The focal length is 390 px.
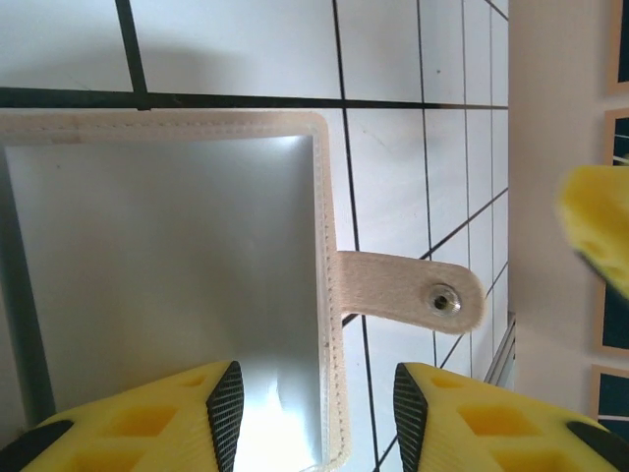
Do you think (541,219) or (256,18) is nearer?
(256,18)

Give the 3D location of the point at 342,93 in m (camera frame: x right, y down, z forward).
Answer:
(0.014, -0.065, 0.175)

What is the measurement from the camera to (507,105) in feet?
1.56

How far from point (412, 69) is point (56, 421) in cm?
24.1

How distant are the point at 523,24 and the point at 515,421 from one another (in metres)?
0.57

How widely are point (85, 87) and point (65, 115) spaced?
0.054 ft

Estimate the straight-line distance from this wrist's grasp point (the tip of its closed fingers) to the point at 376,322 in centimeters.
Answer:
12.5

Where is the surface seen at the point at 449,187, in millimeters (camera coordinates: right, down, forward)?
(108, -40, 306)

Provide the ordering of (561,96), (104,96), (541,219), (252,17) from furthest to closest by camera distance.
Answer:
(541,219), (561,96), (252,17), (104,96)

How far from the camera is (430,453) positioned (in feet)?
0.23

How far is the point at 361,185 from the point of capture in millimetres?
193

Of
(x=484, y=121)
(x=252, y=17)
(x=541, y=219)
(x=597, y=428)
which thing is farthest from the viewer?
(x=541, y=219)

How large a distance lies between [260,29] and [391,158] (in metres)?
0.11

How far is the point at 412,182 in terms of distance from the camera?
9.63 inches

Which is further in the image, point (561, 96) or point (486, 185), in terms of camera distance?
point (561, 96)

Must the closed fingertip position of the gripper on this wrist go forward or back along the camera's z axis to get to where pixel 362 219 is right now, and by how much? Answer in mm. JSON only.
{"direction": "forward", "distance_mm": 101}

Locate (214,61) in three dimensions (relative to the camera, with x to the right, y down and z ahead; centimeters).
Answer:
(-3.0, -5.4, 11.7)

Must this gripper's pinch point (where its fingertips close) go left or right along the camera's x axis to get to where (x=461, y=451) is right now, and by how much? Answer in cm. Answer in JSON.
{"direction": "right", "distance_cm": 2.0}

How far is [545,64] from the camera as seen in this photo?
0.49 metres

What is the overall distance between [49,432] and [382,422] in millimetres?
198

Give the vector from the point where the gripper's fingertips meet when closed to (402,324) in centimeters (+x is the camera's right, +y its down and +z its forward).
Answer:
(5.5, 2.0, 14.8)

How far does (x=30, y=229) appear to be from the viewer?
7.2 centimetres

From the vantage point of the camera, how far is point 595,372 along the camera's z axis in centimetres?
55.2

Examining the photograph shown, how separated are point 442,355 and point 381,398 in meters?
0.11

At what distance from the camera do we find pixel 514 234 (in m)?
0.56

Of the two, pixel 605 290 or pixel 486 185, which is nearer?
pixel 486 185

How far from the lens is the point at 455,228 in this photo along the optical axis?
12.73 inches
